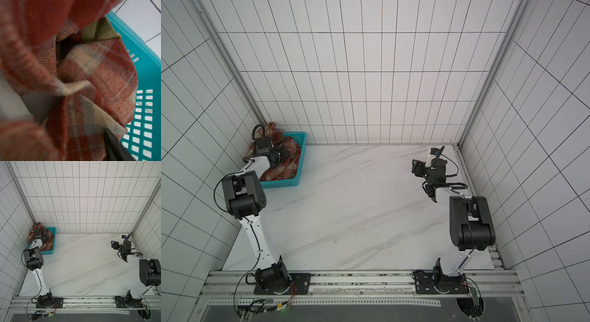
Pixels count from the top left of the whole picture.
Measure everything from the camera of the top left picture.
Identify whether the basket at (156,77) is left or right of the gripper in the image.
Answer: Right
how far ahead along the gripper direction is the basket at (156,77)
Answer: 0.073 metres
